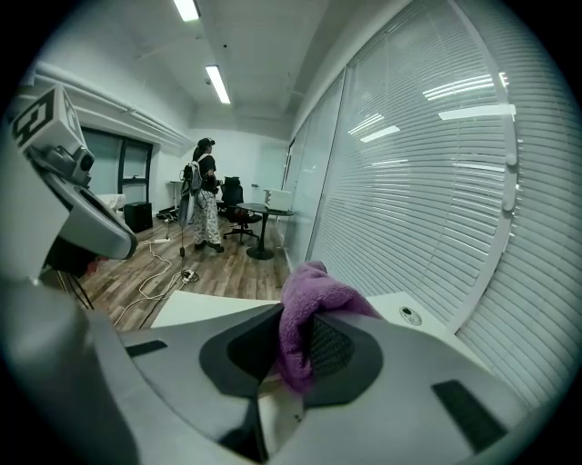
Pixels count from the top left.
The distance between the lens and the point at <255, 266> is 1785 millimetres.
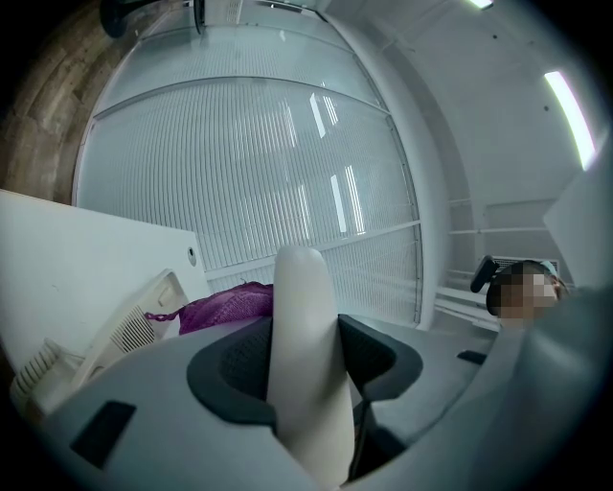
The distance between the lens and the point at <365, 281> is 885 millimetres.
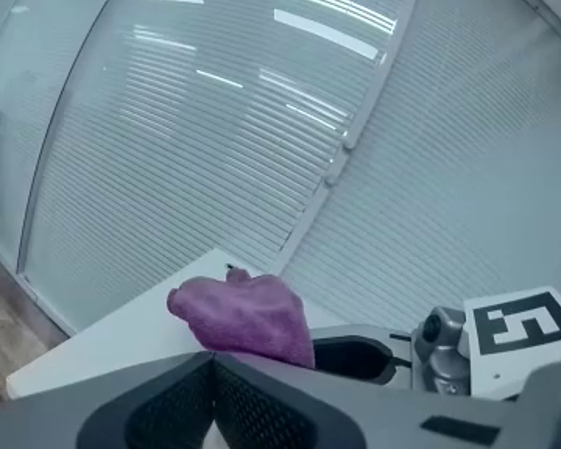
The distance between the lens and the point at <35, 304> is 727 millimetres.
